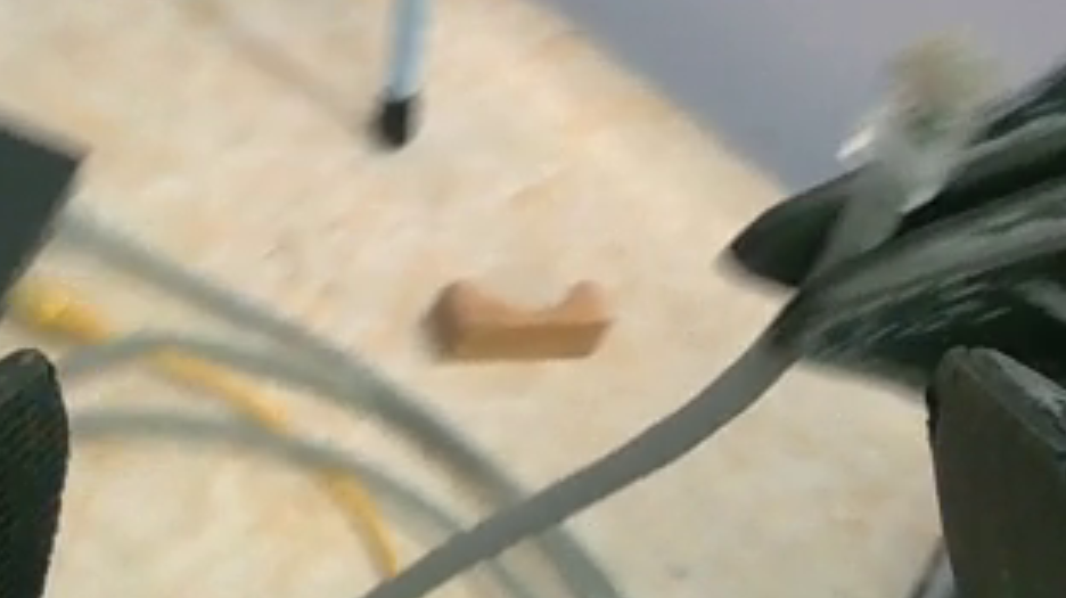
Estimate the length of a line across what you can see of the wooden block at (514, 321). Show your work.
Actual size ≈ 8.0 cm
Endpoints: (432, 321), (609, 321)
Size in pixels = 609 - 432 = 177 px
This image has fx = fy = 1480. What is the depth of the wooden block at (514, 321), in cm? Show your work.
Depth = focal length * actual size / size in pixels = 1480 * 8.0 / 177 = 66.9 cm
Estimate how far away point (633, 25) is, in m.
0.90
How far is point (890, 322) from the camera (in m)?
0.20
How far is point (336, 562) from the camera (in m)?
0.54
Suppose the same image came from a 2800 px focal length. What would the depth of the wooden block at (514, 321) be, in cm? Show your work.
Depth = focal length * actual size / size in pixels = 2800 * 8.0 / 177 = 126.6 cm
